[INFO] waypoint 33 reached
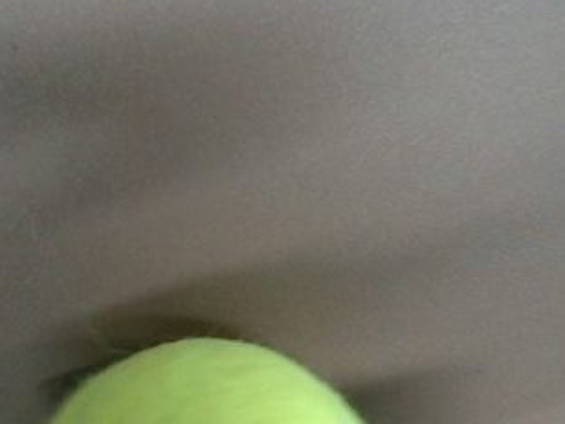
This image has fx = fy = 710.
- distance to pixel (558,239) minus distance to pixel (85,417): 31 millimetres
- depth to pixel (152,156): 140 millimetres
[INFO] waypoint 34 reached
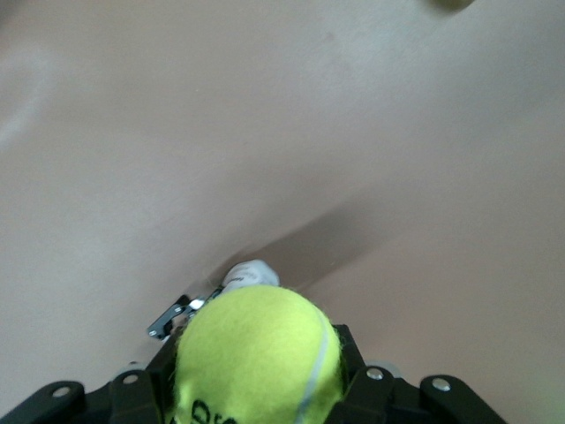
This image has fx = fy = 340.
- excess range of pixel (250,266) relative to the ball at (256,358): 337 millimetres
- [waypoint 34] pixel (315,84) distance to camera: 416 millimetres
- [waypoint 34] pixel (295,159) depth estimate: 442 millimetres
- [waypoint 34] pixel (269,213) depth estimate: 465 millimetres
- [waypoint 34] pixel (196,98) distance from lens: 431 millimetres
